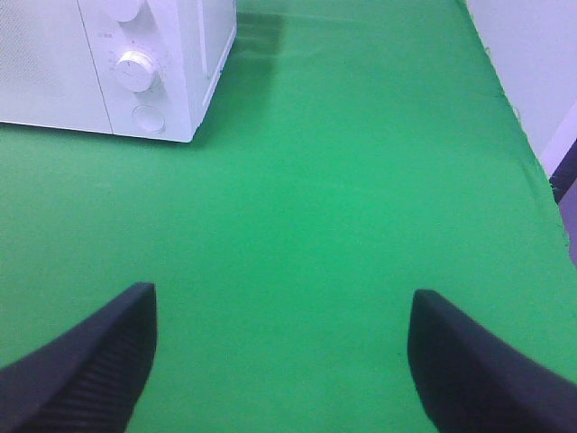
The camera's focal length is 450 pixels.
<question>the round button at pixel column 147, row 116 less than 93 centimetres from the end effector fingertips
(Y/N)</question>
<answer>Y.</answer>
